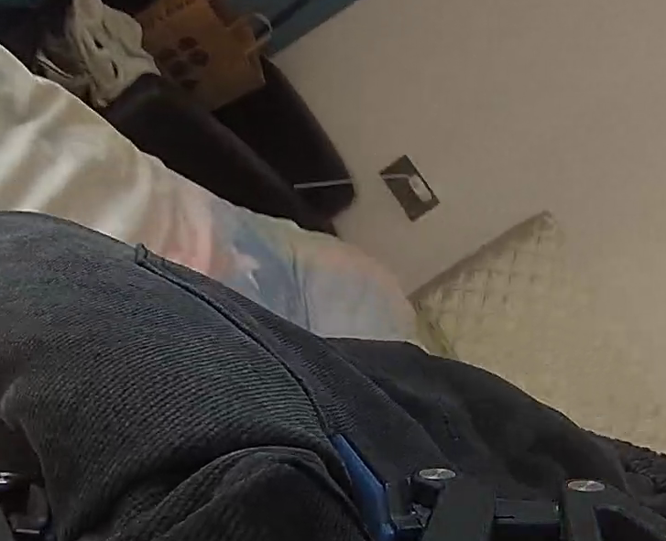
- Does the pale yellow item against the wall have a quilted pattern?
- Yes, the pale yellow item has a quilted pattern.
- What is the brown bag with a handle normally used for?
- Carrying things
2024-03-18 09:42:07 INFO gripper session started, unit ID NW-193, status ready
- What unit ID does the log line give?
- The unit ID in the log line is NW-193.
- Kindly provide the distance between the quilted headboard at (563, 320) and the surface at (332, 10).
- Around 1.2 m
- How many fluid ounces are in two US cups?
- There are 16 US fluid ounces in two US cups.
- Looking at this photo, what's the depth of the brown paper bag at (206, 55)?
- Around 1.5 m
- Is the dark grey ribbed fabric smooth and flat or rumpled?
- The dark grey ribbed fabric is rumpled.
- Which is closer to the camera if you compare the quilted headboard at (563, 320) and the surface at (332, 10)?
- The quilted headboard at (563, 320)
